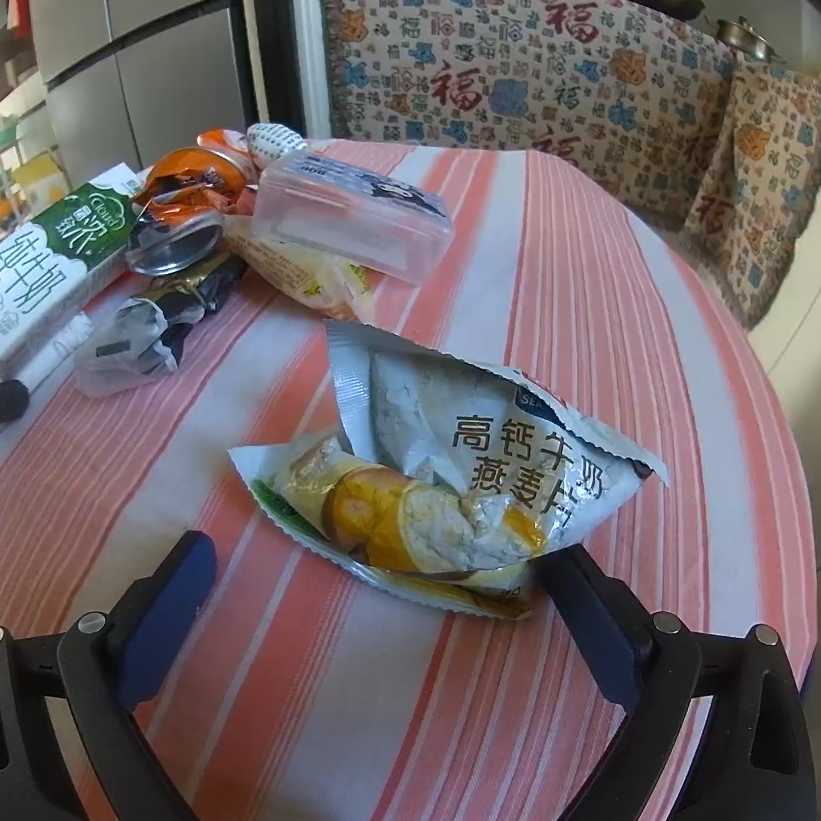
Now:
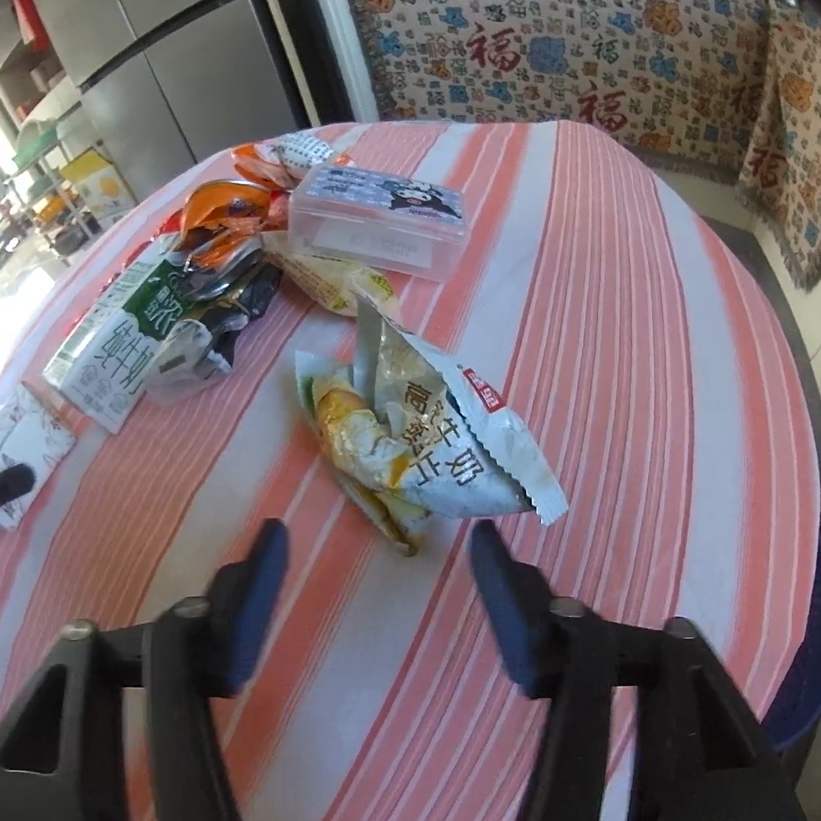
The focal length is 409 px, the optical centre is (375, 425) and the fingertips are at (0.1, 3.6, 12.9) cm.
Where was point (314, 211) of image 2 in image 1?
[289, 188]
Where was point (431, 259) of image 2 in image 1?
[406, 261]
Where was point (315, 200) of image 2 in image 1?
[290, 177]
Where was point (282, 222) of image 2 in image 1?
[247, 210]
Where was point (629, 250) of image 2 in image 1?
[611, 268]
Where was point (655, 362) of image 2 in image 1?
[651, 372]
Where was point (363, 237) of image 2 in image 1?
[338, 227]
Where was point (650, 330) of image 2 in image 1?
[642, 342]
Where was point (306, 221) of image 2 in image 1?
[277, 201]
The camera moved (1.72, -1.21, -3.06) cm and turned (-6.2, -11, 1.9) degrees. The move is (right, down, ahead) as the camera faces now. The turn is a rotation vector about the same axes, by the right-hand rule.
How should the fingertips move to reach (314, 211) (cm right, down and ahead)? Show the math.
Match in image 1: (289, 188)
Lens distortion: significant, but it mostly cancels in the depth
With the camera's turn undone = (289, 188) rotated by (6.2, 11, -1.9) degrees = (357, 133)
Disparity in y = 133 - 211 = -78 px
Pixels from centre = 133 - 425 = -292 px
Depth = (focal length * move down - pixels from centre * move ahead) / disparity = (409 * (-1.21) - (-292) * (-3.06)) / (-78) = (-494.89 - 893.52) / (-78) = -1388.41 / (-78) = 17.8 cm
Right of the camera: about -3.0 cm
Down from the camera: about -10.4 cm
Offset = (right, down, depth) - fingertips = (-3.0, -10.4, 17.8) - (0.1, 3.6, 12.9) = (-3.1, -14.0, 4.9) cm
Would the fingertips close on that exact spot? no
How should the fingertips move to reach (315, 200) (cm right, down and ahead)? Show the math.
Match in image 1: (290, 177)
Lens distortion: too large to triangulate
Depth by eye: about 16.9 cm
Right of the camera: about -2.8 cm
Down from the camera: about -10.5 cm
Offset = (right, down, depth) - fingertips = (-2.8, -10.5, 16.9) - (0.1, 3.6, 12.9) = (-2.9, -14.1, 4.0) cm
Would the fingertips close on that exact spot? no
